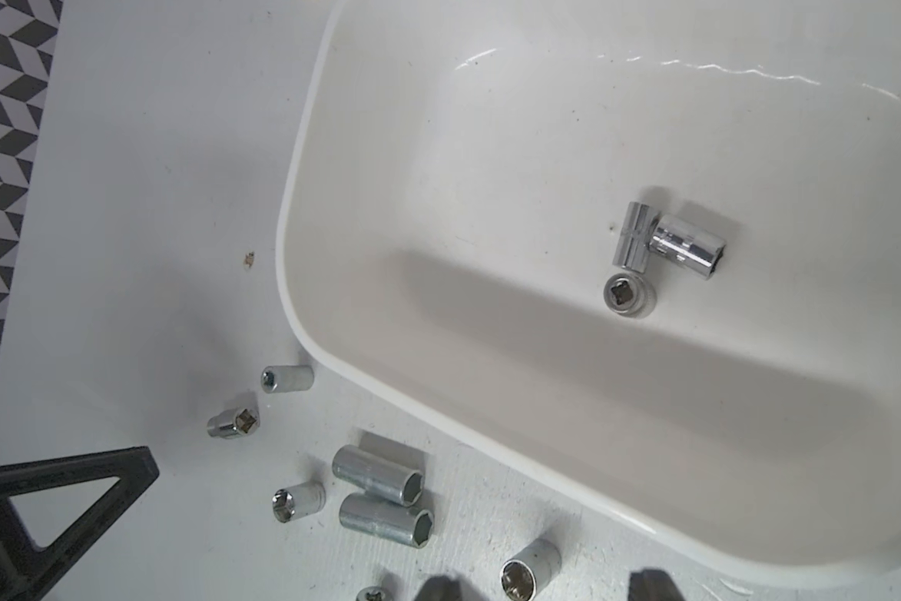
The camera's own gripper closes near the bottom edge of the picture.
how far do I still have to push forward to be even with the storage box near [774, 136]
(in cm) 13.1 cm.
how much do we shift the wrist sideways to center the fingers on the storage box near [774, 136]
(in cm) Right by 9.6 cm.
